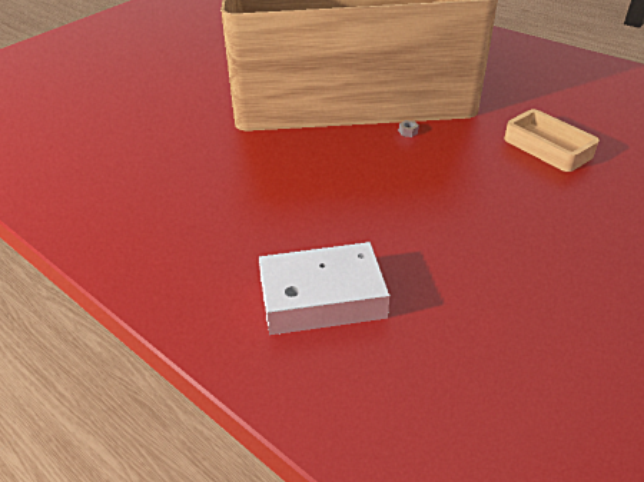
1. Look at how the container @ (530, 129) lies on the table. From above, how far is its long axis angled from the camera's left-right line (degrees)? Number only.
52
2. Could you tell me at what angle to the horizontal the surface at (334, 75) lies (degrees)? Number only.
90
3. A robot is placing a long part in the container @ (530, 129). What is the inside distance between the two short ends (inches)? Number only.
2.5
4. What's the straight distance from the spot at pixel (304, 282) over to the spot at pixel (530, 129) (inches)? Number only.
11.9
